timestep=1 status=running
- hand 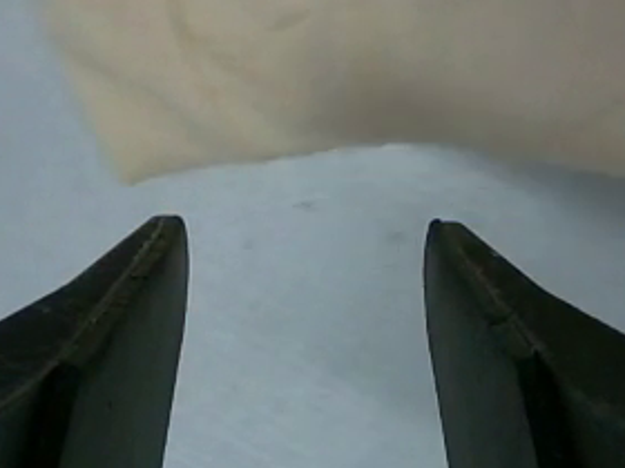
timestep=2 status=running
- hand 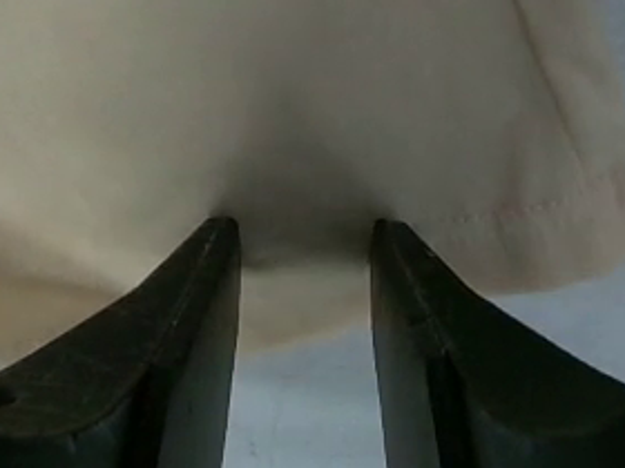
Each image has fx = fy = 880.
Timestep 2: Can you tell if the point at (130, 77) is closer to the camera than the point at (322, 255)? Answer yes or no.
yes
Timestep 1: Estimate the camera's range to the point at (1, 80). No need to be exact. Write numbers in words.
two hundred forty millimetres
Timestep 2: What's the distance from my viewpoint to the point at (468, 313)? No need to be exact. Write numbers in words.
one hundred one millimetres
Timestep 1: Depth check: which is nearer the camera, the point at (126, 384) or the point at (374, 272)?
the point at (126, 384)
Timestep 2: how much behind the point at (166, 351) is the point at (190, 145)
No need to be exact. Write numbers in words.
forty-seven millimetres
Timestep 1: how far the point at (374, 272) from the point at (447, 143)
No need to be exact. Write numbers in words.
forty millimetres
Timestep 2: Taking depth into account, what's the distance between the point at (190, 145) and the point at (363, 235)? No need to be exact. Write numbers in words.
thirty-three millimetres
